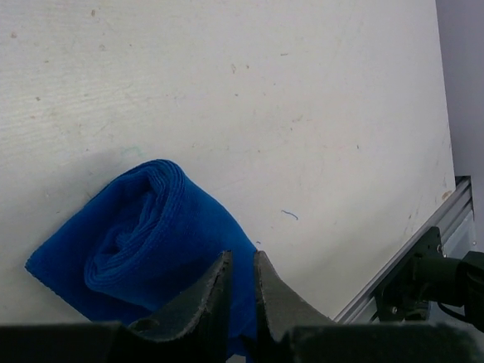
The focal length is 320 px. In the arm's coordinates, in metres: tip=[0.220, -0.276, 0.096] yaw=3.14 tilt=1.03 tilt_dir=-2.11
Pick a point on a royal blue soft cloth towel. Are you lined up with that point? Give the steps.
Royal blue soft cloth towel: pixel (150, 234)
Where the gripper would land if lowered vertically: (161, 237)
Error right in the image ≈ -0.034 m
Error up in the image ≈ 0.010 m
Image right, in the arm's axes = (cos(yaw), sin(yaw)) = (cos(3.14), sin(3.14)) = (-1.000, 0.002)
Image up, in the arm's axes = (-sin(yaw), cos(yaw)) = (-0.002, -1.000)
Move = error right * image right + error up * image up = -0.034 * (-1.000, 0.002) + 0.010 * (-0.002, -1.000) = (0.034, -0.010) m
Goal = tip + move = (0.220, -0.276) + (0.034, -0.010) = (0.254, -0.286) m
Length of the move = sqrt(0.034^2 + (-0.010)^2) = 0.035 m
Lined up (within 0.02 m)? 0.035 >= 0.02, so no
